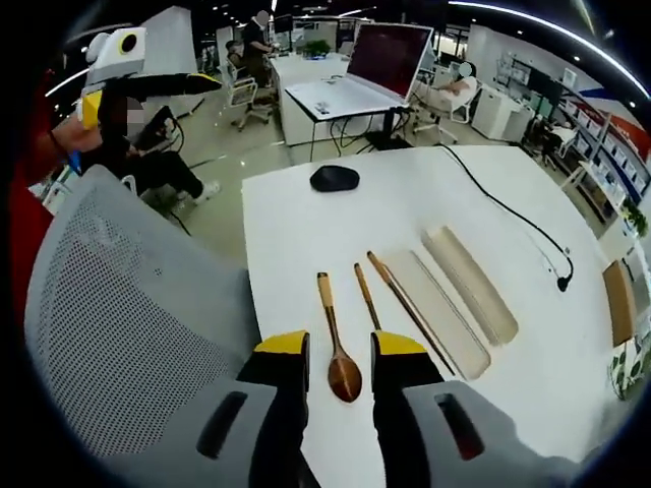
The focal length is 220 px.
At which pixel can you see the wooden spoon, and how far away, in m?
(337, 351), 0.247 m

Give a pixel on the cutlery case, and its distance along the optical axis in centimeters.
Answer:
(439,310), 27.9 centimeters

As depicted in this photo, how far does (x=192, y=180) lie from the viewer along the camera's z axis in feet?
4.405

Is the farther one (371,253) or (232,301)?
(371,253)

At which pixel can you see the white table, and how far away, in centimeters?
[305,219], 38.3 centimeters

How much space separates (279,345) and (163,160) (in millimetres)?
1548

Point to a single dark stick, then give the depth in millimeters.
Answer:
(366,295), 295 millimeters

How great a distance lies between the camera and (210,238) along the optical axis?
1.290m

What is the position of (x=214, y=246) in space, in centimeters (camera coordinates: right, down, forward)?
(-80.1, 5.8, 125.3)

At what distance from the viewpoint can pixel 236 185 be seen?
5.301 feet

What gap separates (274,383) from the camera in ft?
0.207

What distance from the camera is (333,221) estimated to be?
1.251 ft

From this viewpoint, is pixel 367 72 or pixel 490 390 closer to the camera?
pixel 490 390

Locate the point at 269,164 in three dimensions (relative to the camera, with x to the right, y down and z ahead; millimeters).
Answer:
(-601, -660, 1786)

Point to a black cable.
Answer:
[509, 208]

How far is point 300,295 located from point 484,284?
0.294 metres

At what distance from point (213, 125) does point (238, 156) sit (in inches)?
53.71

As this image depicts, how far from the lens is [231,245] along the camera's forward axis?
1.258 m

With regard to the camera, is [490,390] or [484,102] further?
[484,102]

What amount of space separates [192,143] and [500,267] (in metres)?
3.198

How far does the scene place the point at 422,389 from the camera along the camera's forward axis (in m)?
0.053

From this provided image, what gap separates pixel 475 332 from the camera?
25.2 centimetres

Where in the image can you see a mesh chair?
(122,305)
